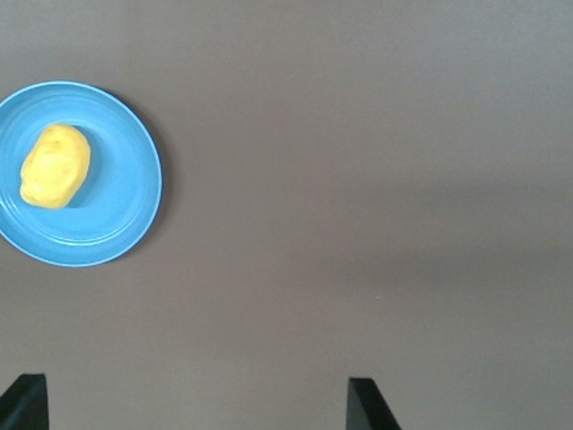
Judging by eye, the spot at pixel column 407, row 301 is 60.0cm from the camera.
Measured from the camera, the spot at pixel column 498, row 327 is 61.6cm away.
The depth of the spot at pixel column 522, row 140 is 56.1cm.
From the spot at pixel column 214, row 362 to the spot at pixel column 407, row 301 it is 23.7cm.
The range from the camera to the spot at pixel column 499, row 180 is 57.1cm.
The range from the camera to the spot at pixel column 214, row 362 is 60.5cm.
In camera coordinates, the spot at pixel column 485, row 294 has a depth of 60.5cm.
The spot at pixel column 83, row 351 lies at roughly 59.0cm from the camera.
